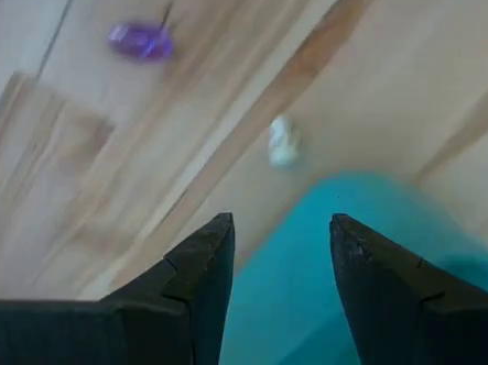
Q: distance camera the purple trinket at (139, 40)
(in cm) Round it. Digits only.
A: 14
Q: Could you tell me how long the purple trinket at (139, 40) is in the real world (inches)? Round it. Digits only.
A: 1
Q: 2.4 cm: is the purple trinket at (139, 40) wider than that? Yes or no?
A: no
